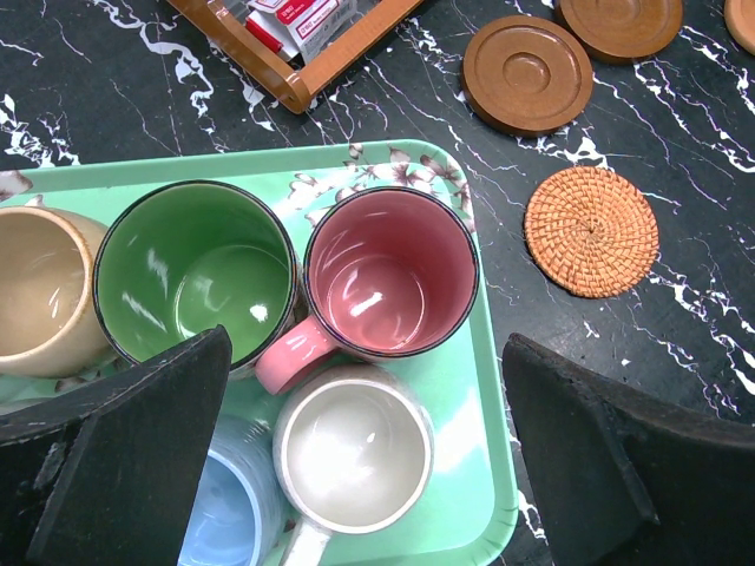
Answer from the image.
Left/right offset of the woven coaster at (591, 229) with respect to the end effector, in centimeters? Roughly 17.5 centimeters to the right.
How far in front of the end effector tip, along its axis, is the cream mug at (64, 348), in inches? About 1.9 inches.
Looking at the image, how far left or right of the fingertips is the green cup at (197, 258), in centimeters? 11.8 centimeters to the left to line up with the green cup at (197, 258).
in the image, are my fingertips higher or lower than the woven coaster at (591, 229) The fingertips are lower in the image.
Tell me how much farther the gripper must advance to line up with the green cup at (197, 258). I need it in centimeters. The green cup at (197, 258) is 13.8 centimeters ahead.
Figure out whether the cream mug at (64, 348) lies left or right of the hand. The answer is left.
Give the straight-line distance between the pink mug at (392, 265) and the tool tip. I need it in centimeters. Close to 19.2 centimeters.
